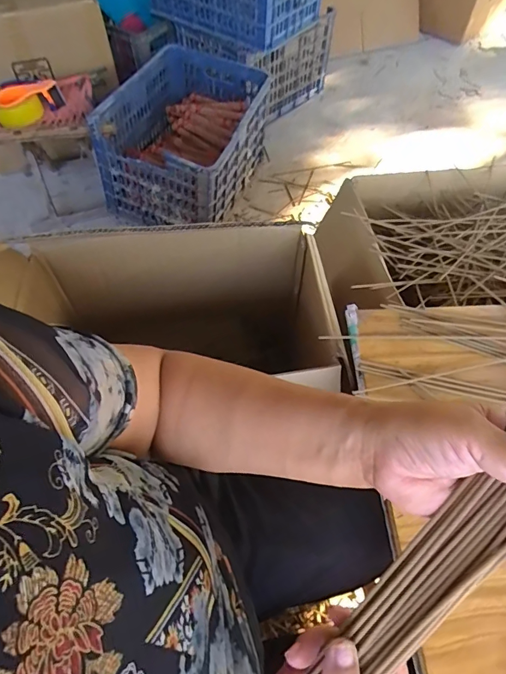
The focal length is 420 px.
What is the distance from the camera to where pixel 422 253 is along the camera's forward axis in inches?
26.30

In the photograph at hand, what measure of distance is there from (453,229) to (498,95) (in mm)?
1274

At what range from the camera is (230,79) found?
1.269 m

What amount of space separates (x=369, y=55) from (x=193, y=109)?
3.172ft

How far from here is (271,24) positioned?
1133mm

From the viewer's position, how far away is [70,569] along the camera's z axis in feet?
0.570

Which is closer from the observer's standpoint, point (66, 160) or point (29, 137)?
point (29, 137)

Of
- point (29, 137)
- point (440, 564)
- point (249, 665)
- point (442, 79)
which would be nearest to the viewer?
point (440, 564)

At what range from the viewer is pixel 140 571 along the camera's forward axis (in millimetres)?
207

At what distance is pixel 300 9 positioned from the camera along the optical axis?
1.195 m

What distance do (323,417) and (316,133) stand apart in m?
1.383

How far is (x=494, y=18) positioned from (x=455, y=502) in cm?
247.7

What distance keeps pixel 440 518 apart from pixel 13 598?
21.0cm

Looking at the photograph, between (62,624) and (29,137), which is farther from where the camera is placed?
(29,137)

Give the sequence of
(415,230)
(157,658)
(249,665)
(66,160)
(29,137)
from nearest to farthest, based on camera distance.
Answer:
(157,658) → (249,665) → (415,230) → (29,137) → (66,160)

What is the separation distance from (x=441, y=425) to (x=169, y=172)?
93.6cm

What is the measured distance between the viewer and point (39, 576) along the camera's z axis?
6.38 inches

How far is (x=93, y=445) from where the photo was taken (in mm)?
255

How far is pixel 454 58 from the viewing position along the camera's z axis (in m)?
1.680

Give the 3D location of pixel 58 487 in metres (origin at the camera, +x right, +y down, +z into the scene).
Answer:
(-0.086, 0.067, 0.186)

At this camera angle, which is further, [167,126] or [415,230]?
[167,126]

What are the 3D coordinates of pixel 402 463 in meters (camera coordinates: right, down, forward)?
(0.084, 0.072, 0.233)

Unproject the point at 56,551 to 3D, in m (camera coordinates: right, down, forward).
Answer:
(-0.080, 0.088, 0.172)
